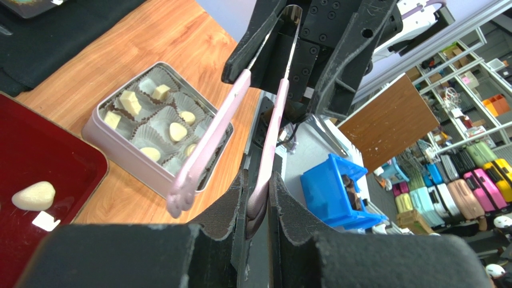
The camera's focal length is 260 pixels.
How should I move, left or right, to get my gripper in line with the red tray located at [45, 155]? Return JSON.
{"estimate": "left"}
how far forward must the claw go to be level with the red tray located at [45, 155]
In centimetres, please. Return JSON.
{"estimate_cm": 10.6}
